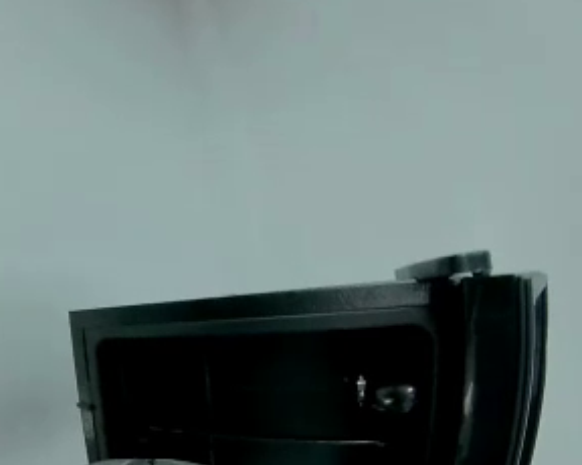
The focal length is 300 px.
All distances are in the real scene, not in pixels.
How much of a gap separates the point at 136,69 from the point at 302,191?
2.235 feet

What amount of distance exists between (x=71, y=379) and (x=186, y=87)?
110.8cm

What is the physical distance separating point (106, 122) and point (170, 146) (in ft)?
0.794

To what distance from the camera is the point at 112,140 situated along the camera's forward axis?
0.783m

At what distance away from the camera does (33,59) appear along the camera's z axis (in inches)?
24.41

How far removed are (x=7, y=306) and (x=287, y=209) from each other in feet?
2.739

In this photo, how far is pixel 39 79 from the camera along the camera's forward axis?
2.047 feet

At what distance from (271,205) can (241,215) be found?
0.115m

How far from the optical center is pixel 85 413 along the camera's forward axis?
0.237 metres

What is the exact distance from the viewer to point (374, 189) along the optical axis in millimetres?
905

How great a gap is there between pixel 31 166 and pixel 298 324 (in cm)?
71.4

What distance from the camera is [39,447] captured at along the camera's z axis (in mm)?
388

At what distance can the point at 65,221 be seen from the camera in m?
0.602

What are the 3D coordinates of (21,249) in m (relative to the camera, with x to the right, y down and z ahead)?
(-0.566, 0.005, 0.489)

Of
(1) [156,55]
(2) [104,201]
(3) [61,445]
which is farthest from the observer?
(1) [156,55]

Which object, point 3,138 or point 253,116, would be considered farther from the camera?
point 253,116

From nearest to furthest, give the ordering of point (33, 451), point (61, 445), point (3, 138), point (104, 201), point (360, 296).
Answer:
point (360, 296) < point (33, 451) < point (61, 445) < point (3, 138) < point (104, 201)

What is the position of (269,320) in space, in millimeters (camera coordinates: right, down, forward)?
(-15, 72, 252)

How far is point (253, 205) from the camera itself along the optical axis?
106.1 cm

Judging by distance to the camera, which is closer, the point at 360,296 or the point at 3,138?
the point at 360,296

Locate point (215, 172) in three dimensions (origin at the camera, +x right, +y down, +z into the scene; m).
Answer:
(-0.261, -0.223, 1.120)

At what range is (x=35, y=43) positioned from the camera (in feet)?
2.081
